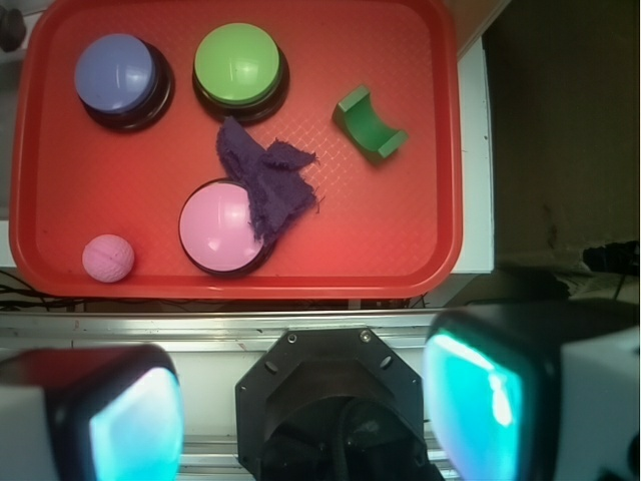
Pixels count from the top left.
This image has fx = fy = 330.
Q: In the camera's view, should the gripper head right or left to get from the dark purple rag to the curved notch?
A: right
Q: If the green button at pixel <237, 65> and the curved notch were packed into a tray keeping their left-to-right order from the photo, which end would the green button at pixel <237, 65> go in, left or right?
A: left
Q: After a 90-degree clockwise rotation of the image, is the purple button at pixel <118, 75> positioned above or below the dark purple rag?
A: above
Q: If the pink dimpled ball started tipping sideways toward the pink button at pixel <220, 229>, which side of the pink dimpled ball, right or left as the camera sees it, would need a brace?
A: right
